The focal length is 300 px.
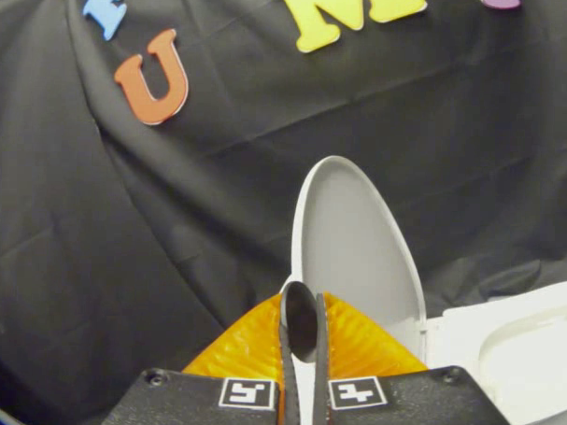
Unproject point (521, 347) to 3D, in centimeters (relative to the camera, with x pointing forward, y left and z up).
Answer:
(37.1, -43.0, -31.7)

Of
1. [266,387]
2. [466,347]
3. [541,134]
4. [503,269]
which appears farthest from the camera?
[503,269]

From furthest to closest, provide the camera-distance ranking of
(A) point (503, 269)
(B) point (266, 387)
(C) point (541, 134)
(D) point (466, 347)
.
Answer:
1. (A) point (503, 269)
2. (C) point (541, 134)
3. (D) point (466, 347)
4. (B) point (266, 387)

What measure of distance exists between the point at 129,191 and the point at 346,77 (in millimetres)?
954

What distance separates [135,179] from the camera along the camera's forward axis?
3.647 feet

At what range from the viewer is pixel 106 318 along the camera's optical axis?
0.959 metres

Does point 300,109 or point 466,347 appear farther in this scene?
point 300,109

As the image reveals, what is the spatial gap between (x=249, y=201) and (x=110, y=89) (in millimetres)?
745

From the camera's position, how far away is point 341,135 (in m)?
0.847

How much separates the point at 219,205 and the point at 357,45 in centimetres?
76.6

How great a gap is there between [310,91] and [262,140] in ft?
0.767

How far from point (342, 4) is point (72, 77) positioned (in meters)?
1.077

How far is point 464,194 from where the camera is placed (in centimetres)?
85.1

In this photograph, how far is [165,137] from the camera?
986 millimetres

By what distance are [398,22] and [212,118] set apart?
2.158 feet

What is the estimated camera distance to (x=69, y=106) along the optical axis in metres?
0.888

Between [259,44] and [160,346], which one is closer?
[259,44]

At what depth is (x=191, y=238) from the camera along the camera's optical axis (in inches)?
47.39

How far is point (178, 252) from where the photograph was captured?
122.5cm

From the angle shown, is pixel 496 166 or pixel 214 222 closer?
pixel 496 166

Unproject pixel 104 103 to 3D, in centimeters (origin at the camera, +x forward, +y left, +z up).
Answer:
(92.6, 70.1, 44.6)

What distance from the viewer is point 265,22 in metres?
0.696

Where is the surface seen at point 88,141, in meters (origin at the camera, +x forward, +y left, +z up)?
(0.977, 0.784, 0.289)
